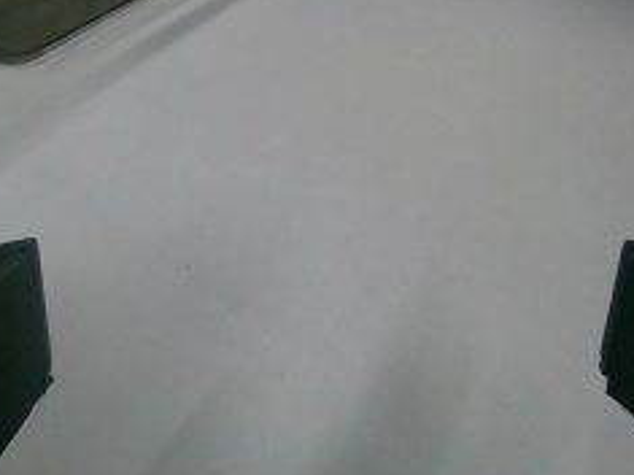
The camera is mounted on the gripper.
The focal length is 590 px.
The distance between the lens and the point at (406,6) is 27.8 cm.
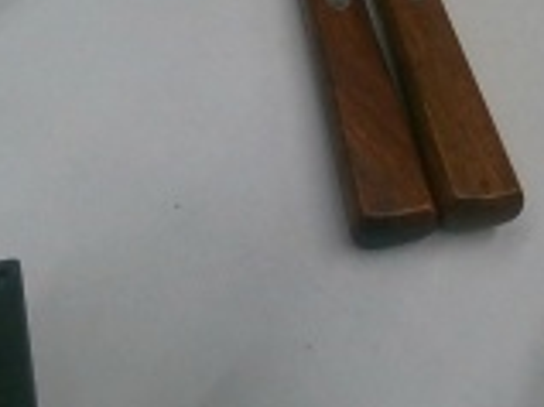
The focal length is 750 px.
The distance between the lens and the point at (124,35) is 18.0 cm.
